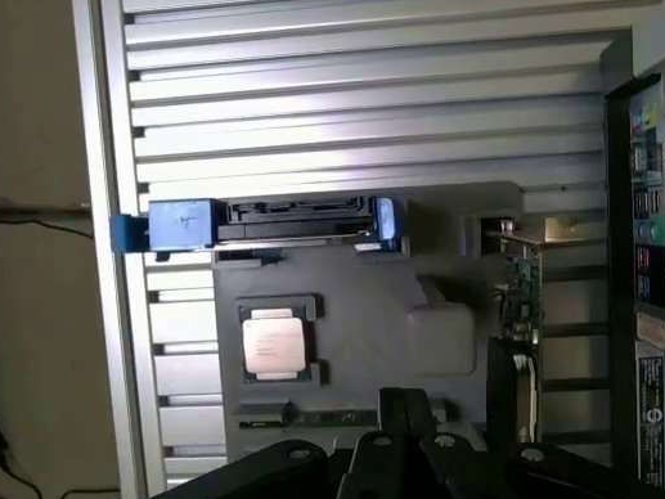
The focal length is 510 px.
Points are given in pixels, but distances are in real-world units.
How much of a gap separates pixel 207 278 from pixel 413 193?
0.524ft

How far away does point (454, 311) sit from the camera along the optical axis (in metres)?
0.210

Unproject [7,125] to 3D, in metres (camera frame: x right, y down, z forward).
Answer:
(-0.797, -0.304, 1.286)

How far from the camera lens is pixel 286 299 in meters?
0.350

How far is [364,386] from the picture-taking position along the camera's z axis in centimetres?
35.5

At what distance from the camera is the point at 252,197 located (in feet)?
1.197

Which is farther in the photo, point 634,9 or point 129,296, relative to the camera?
point 129,296

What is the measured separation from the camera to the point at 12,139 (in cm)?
128.6

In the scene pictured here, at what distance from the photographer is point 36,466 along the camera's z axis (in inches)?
52.30

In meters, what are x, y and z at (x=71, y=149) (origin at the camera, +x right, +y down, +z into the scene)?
(-0.630, -0.240, 1.260)

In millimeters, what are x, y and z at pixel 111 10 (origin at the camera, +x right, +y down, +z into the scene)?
(-157, -170, 372)

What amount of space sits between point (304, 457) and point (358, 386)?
0.260 meters

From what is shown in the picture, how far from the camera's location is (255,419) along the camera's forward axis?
1.122 feet

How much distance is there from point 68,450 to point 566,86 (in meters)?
1.429

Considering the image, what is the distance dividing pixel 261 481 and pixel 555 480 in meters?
0.056

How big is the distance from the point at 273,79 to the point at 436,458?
0.313m

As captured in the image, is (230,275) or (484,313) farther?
(230,275)

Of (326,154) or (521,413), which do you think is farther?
(326,154)

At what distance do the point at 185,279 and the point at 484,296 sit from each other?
0.701ft

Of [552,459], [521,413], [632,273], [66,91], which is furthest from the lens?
[66,91]

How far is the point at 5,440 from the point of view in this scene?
1.335 m

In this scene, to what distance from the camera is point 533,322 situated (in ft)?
0.877

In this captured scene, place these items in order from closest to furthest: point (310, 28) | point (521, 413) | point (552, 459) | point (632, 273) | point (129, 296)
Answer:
point (552, 459) → point (521, 413) → point (632, 273) → point (310, 28) → point (129, 296)
